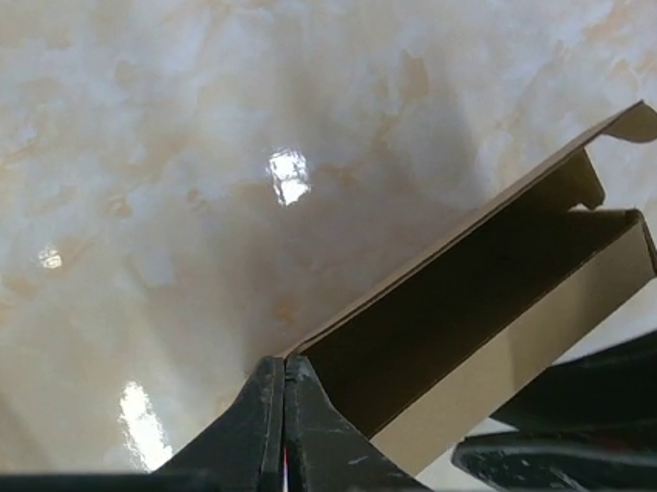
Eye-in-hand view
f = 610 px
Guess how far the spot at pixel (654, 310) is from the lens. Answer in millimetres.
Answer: 325 millimetres
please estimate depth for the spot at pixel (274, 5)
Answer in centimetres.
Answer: 24.3 centimetres
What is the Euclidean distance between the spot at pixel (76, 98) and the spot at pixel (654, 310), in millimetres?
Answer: 296 millimetres
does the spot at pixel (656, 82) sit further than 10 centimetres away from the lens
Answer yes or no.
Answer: yes
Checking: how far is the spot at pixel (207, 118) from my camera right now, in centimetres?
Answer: 23.5 centimetres
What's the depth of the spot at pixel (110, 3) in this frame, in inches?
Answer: 8.7 inches
